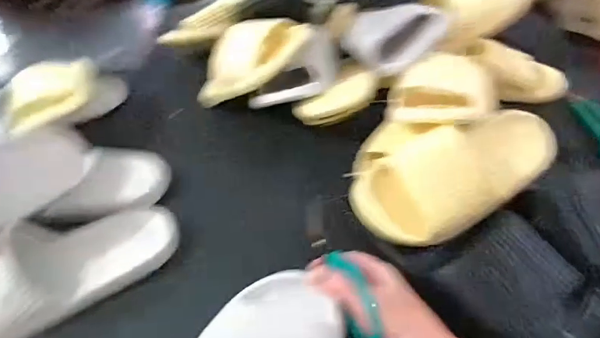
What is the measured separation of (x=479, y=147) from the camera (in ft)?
1.501

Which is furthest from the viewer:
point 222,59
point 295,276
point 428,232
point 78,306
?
point 222,59

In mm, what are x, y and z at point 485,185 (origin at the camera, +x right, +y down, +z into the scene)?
(193, 17, 445)

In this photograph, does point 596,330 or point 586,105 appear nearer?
point 596,330

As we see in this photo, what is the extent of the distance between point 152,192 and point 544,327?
1.530 ft

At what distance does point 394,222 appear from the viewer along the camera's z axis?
17.17 inches

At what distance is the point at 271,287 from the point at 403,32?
0.387 meters

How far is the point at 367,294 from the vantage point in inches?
13.73

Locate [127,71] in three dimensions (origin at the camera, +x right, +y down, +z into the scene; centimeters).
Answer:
(-35.5, -20.0, 88.3)

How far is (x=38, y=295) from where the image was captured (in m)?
0.442

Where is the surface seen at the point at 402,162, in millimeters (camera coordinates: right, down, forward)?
(105, -6, 438)

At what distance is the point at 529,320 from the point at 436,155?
17.4cm

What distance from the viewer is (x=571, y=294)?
1.285 feet

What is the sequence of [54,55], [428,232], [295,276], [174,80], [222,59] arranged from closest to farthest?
[295,276], [428,232], [222,59], [174,80], [54,55]

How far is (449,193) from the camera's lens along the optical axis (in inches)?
16.99

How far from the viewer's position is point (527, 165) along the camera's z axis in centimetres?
48.6

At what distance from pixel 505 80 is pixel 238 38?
0.412 meters

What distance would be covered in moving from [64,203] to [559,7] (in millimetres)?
862

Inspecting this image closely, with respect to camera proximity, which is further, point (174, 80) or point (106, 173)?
point (174, 80)

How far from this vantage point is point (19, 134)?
52.5cm

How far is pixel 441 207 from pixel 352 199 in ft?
0.295

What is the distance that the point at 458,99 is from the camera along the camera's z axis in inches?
18.24

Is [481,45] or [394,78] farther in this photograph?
[481,45]
